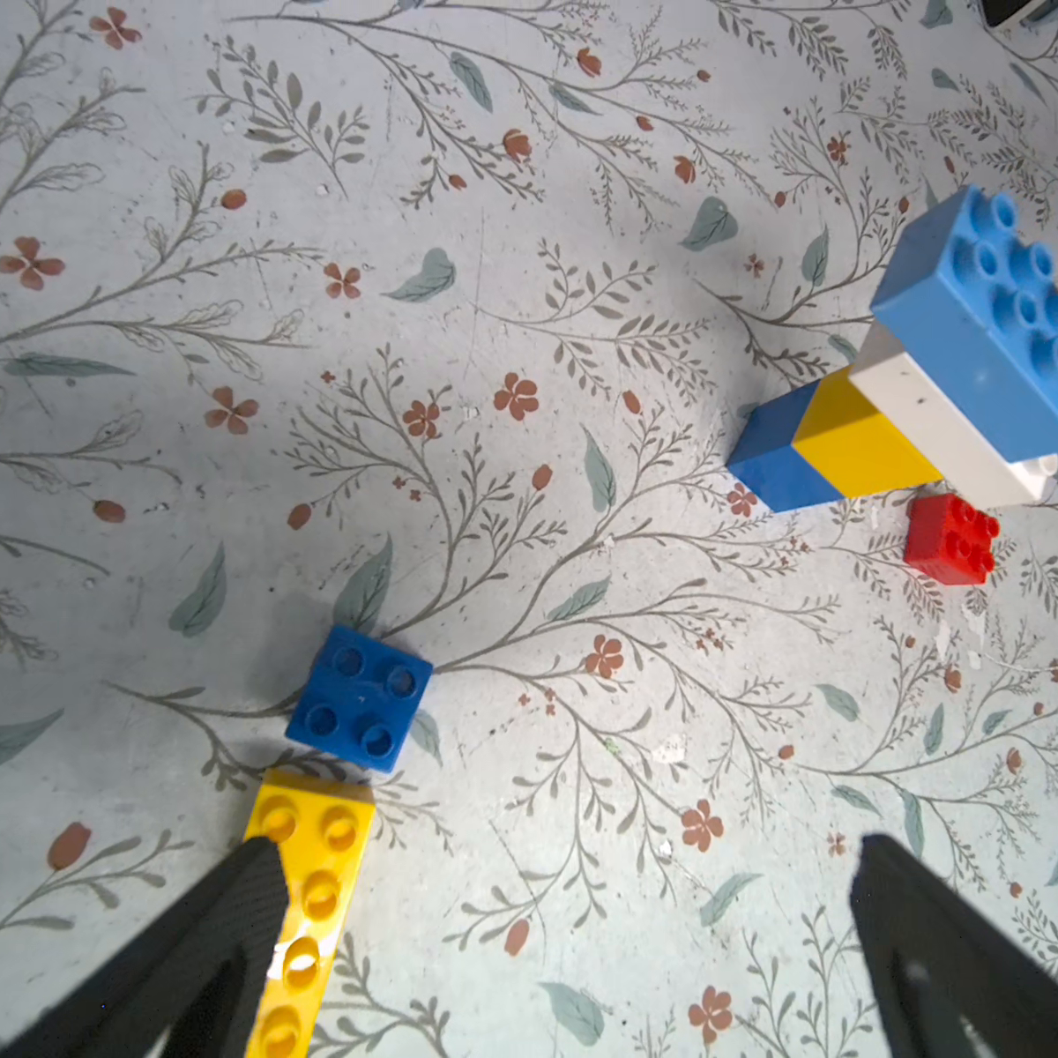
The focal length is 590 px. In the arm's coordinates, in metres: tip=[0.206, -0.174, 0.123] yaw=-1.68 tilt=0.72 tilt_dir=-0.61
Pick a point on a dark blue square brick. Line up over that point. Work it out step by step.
Dark blue square brick: pixel (361, 697)
Going straight down, the gripper lands at: (432, 742)
Offset right in the picture ≈ -0.024 m
Offset up in the picture ≈ 0.016 m
Picture right, in the arm's axes = (cos(yaw), sin(yaw)) = (cos(-1.68), sin(-1.68)) = (-0.109, -0.994)
Picture up, in the arm's axes = (-sin(yaw), cos(yaw)) = (0.994, -0.109)
Move = offset right * picture right + offset up * picture up = -0.024 * (-0.109, -0.994) + 0.016 * (0.994, -0.109) = (0.019, 0.022) m
New position = tip + move = (0.206, -0.174) + (0.019, 0.022) = (0.225, -0.152) m
Length of the move = sqrt(0.019^2 + 0.022^2) = 0.029 m
Already lined up (within 0.02 m)? 0.029 >= 0.02, so no
